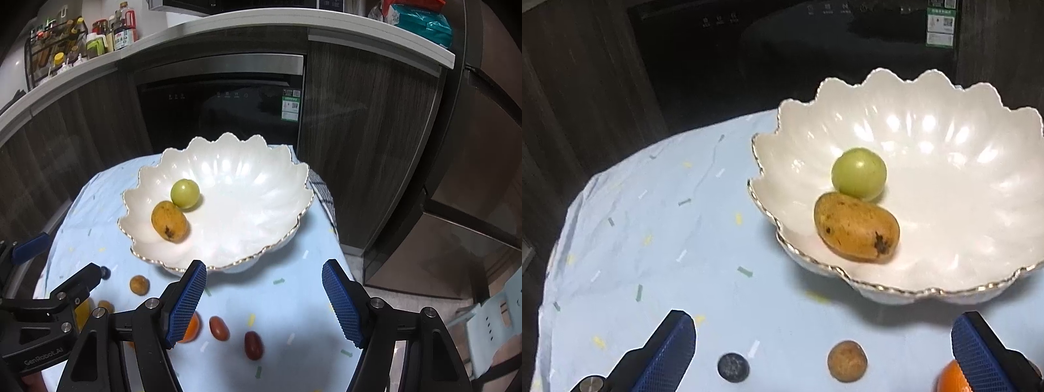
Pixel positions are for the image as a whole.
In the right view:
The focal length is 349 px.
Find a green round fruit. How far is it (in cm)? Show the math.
Pixel: (858, 174)
Opposite edges: (833, 163), (885, 181)
Apparent size = sqrt((885 - 833)^2 + (181 - 163)^2) = 55 px
Real size: about 4.7 cm
Distance from the camera = focal length * real size / apparent size = 349 * 4.7 / 55 = 29.8 cm
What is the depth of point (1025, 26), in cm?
40.6
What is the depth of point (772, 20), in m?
0.494
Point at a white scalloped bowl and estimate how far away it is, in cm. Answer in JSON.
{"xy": [973, 150], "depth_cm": 34.0}
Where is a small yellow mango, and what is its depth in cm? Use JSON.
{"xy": [855, 227], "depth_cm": 25.0}
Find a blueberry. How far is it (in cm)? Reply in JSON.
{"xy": [733, 366], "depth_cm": 21.6}
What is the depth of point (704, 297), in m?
0.267
